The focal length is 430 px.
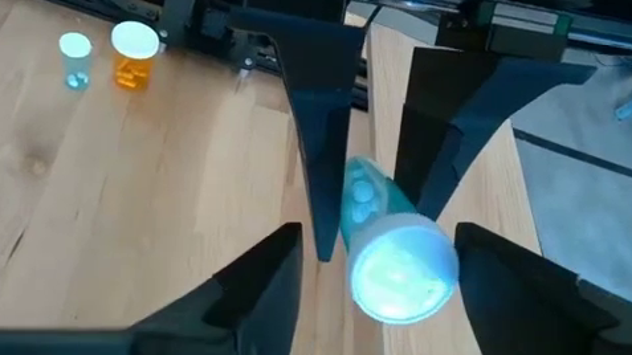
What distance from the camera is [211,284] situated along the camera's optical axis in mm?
75

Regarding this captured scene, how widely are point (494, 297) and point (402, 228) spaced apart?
2.7 centimetres

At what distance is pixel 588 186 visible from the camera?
7.396ft

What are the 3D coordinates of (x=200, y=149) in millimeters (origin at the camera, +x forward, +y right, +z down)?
(499, -132, -33)

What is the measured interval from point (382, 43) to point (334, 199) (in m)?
0.391

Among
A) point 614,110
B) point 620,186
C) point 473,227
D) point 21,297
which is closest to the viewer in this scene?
point 473,227

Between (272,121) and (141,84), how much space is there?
16.0 centimetres

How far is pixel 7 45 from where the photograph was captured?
46.0cm

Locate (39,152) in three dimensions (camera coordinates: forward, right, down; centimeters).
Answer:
(42.4, -27.0, -2.4)

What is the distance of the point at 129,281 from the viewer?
40.5cm

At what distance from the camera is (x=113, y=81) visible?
0.492 m

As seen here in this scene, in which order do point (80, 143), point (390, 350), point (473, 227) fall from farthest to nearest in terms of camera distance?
point (80, 143) → point (390, 350) → point (473, 227)

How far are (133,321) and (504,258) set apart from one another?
385 mm

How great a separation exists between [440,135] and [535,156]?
2318mm

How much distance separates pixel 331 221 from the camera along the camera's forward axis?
0.146 m

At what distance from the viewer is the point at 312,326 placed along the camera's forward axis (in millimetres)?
457

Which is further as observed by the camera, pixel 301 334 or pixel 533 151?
pixel 533 151

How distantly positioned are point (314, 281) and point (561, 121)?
2.507 meters

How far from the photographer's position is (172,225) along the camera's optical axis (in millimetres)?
446

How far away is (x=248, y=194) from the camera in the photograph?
1.632 feet

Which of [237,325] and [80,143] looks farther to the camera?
[80,143]

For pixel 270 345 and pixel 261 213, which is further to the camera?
pixel 261 213

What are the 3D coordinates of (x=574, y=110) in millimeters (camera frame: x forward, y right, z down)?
(2607, 1622, -420)
